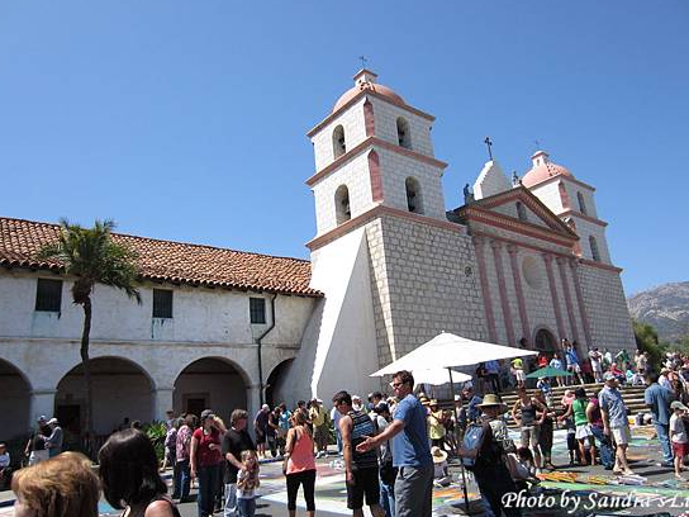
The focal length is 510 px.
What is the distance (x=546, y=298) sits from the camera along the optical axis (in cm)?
2636

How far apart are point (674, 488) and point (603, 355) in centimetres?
2118

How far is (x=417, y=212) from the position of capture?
22.7 metres

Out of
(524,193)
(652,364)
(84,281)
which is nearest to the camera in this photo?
(84,281)

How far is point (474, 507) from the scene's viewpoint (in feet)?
25.0

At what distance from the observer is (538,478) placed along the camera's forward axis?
8.90m

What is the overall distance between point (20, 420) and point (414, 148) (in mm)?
18690

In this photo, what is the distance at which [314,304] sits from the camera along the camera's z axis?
21.9m

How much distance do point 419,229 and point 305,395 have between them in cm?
836

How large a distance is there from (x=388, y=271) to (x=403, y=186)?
14.3ft

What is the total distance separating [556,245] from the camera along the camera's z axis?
28.4 m

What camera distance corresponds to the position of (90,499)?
221cm

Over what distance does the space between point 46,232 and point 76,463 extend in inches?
793

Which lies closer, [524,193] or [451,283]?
[451,283]

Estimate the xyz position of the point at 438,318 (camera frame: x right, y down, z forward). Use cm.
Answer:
(387, 246, 2077)

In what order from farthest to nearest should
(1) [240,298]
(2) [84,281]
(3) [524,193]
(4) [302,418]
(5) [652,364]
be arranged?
(5) [652,364], (3) [524,193], (1) [240,298], (2) [84,281], (4) [302,418]

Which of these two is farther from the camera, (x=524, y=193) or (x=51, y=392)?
(x=524, y=193)

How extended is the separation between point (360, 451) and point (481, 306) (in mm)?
18518

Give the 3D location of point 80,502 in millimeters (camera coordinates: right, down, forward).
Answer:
(-1123, 1036, 2165)

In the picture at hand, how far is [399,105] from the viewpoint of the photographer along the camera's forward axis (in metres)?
23.4

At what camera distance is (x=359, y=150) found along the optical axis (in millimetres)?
21838

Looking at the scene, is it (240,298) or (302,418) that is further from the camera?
(240,298)

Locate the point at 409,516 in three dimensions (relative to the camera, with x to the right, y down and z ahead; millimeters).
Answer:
(628, 2477, 4871)
